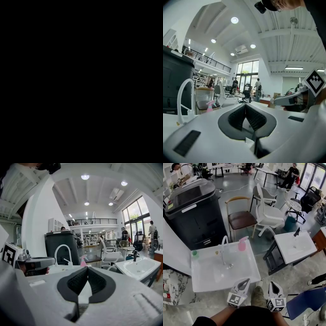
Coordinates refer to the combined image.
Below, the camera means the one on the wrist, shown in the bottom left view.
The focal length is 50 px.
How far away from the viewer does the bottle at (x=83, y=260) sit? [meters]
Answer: Around 0.56 m.
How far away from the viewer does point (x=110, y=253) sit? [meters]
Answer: Around 0.83 m.
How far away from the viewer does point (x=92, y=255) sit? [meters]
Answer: Around 1.23 m.
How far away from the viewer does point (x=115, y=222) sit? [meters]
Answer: Around 5.10 m.
